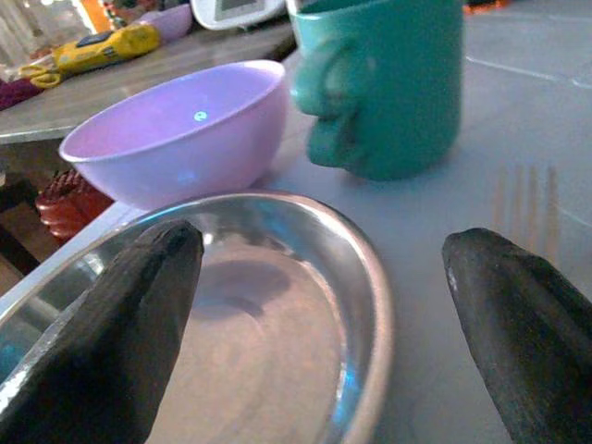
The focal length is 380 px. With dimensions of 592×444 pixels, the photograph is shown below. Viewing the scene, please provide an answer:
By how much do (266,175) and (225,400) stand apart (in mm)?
144

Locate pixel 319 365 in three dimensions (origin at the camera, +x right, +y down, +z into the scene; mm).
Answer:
(8, 50, 127)

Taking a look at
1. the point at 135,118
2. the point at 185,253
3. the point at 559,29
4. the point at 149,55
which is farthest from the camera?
the point at 149,55

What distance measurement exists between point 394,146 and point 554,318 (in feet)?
0.421

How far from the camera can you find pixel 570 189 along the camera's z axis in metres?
0.167

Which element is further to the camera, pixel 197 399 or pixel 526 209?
pixel 526 209

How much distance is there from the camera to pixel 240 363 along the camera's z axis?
0.448ft

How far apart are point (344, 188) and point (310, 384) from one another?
0.364 feet

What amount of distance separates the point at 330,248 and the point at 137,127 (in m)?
0.184

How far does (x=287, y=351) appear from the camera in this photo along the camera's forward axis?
135 millimetres

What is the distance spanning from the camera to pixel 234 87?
27.5cm

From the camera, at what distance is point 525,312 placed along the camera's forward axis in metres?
0.066

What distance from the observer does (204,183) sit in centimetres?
19.1

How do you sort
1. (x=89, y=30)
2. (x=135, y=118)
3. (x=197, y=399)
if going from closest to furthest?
1. (x=197, y=399)
2. (x=135, y=118)
3. (x=89, y=30)

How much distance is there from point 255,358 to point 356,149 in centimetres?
10.5

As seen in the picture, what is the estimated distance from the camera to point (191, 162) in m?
0.180

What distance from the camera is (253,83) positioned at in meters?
0.267

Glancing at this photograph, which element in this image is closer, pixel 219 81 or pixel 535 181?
pixel 535 181

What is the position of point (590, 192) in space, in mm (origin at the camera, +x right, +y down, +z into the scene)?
(128, -11, 162)

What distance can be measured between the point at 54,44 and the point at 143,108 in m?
1.379

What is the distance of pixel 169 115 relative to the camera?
0.897ft

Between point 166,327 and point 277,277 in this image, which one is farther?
point 277,277

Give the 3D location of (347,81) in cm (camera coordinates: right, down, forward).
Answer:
(2.2, -5.8, 16.0)
